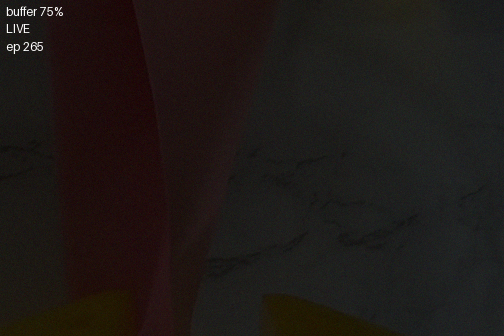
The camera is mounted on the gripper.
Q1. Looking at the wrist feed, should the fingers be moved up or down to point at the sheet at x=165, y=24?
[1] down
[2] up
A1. [2]

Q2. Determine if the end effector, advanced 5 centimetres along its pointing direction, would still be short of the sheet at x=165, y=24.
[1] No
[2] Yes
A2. [1]

